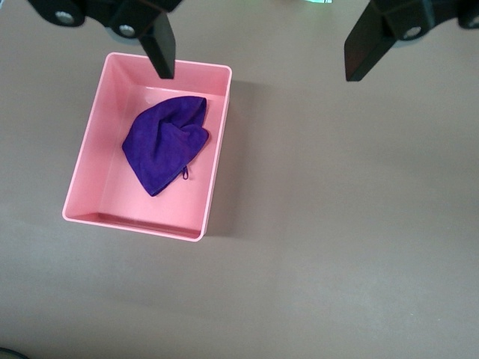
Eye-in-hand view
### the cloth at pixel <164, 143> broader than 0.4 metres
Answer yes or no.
No.

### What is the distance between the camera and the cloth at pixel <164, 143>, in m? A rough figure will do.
0.58 metres.

